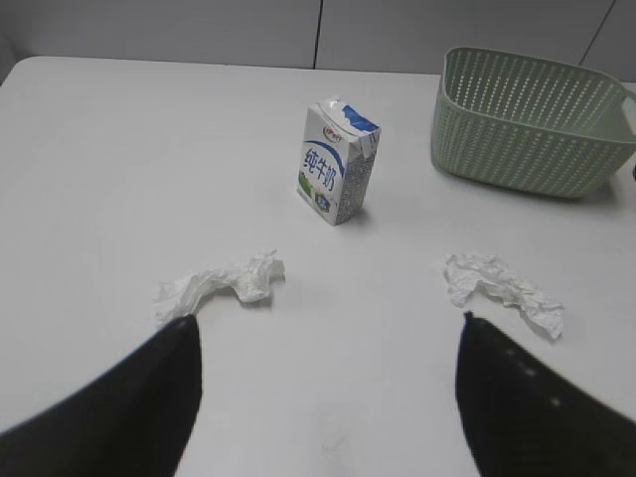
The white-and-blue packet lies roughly 318 millimetres from the fingertips.
